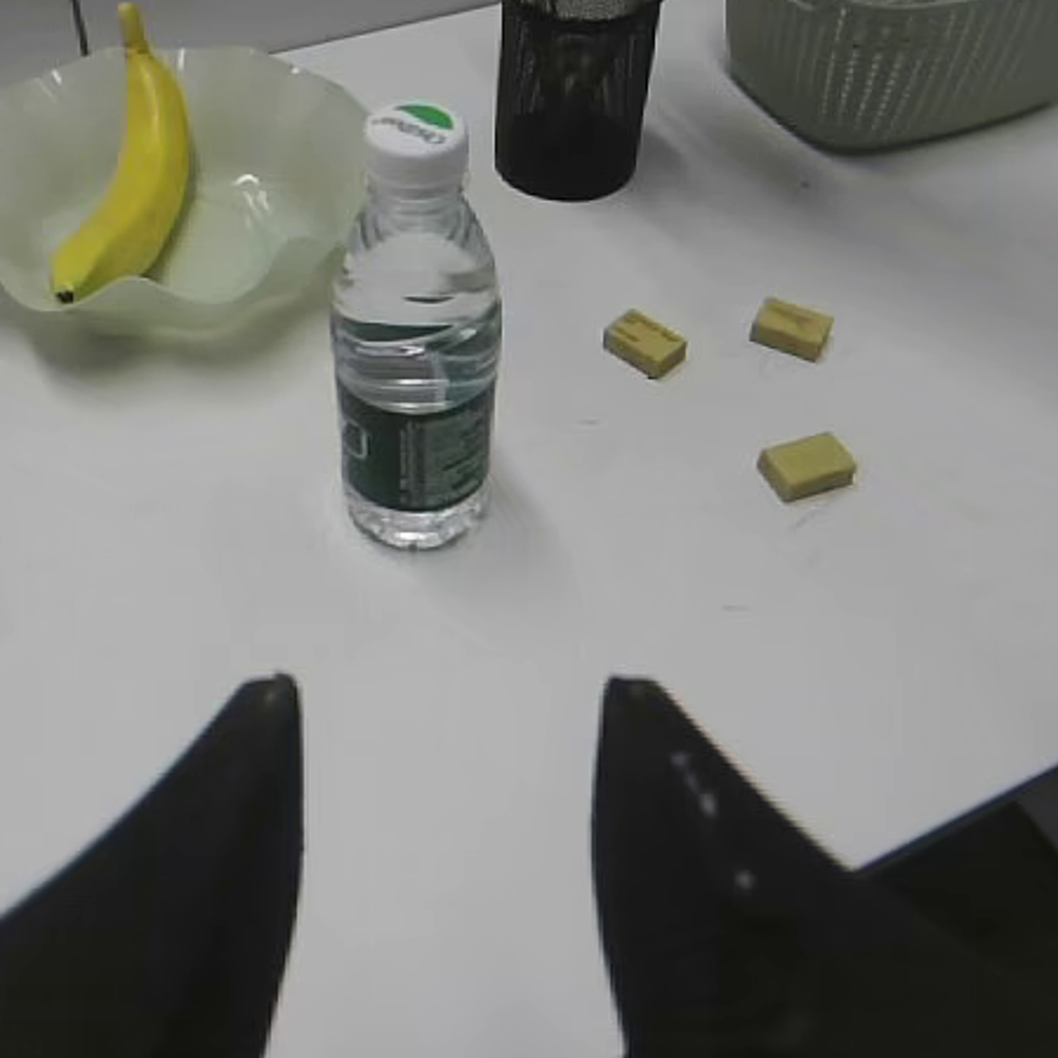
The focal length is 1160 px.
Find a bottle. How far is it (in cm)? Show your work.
Position in the image: (415, 352)
Edges: (331, 326), (500, 326)
Apparent span = 500 - 331 = 169 px
Real span ~ 5.7 cm
Depth = focal length * real span / apparent span = 1160 * 5.7 / 169 = 39.1 cm
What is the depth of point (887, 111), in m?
0.61
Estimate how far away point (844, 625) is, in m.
0.43
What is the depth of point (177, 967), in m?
0.07
